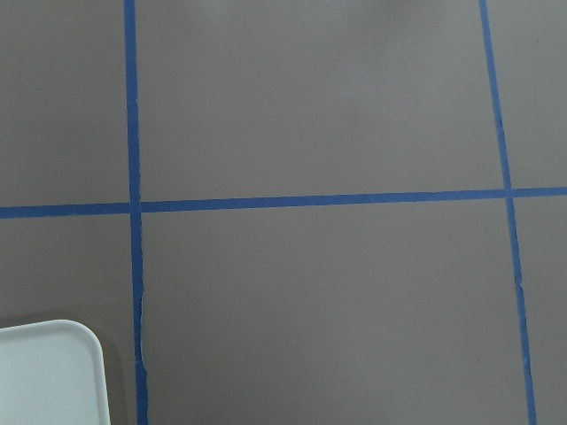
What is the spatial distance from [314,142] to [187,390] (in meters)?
0.264

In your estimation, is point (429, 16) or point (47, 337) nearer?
point (47, 337)

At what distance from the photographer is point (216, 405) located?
0.372m

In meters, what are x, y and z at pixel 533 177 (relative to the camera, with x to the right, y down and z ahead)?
(0.289, -0.043, 0.476)

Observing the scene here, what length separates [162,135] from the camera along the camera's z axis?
0.388 m

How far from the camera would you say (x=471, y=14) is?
0.480 m

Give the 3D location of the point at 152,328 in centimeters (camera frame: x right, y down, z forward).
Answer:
(-11.7, 10.2, 36.7)

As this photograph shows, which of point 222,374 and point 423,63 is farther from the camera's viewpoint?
point 423,63

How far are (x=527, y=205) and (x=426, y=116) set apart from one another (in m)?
0.157

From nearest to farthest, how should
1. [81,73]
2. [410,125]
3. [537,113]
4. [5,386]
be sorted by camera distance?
[5,386] → [81,73] → [410,125] → [537,113]

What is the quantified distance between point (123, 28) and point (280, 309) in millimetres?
306

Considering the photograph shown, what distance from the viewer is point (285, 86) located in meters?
0.420

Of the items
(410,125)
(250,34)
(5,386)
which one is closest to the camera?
(5,386)

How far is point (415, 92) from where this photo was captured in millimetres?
452

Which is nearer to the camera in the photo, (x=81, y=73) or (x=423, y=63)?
(x=81, y=73)

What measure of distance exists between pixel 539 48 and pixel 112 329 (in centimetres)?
56.8

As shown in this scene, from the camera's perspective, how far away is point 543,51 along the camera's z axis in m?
0.498

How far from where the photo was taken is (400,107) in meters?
0.446

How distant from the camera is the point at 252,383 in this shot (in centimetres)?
38.2

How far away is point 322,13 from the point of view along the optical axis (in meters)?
0.438

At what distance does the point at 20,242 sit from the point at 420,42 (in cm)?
44.9

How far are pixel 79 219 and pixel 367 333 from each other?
0.956 feet

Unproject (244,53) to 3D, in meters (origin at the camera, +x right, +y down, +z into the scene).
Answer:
(-0.039, -0.162, 0.414)
